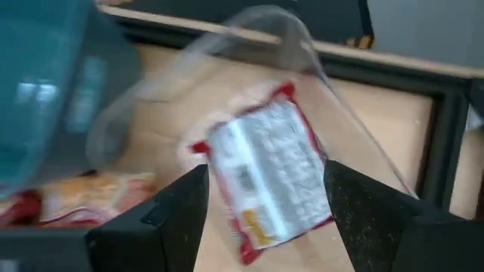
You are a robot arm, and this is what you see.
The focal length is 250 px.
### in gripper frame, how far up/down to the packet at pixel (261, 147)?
Down by 3.4 cm.

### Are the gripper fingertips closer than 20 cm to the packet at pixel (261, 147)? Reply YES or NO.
YES.

